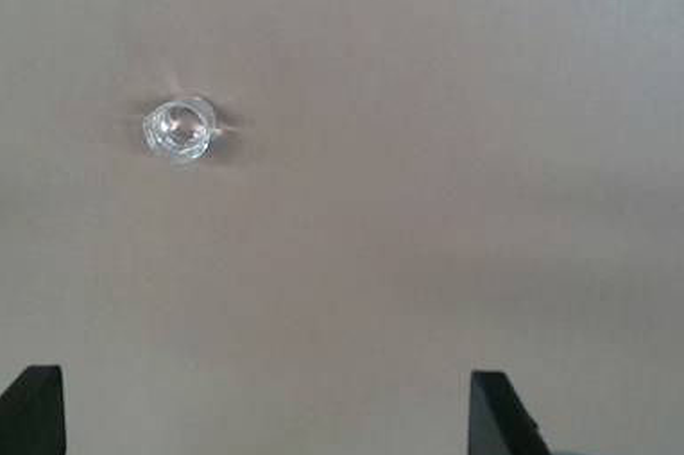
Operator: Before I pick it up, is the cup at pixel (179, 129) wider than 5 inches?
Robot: No
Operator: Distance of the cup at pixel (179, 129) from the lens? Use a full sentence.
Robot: The cup at pixel (179, 129) has a depth from the camera of 23 inches.
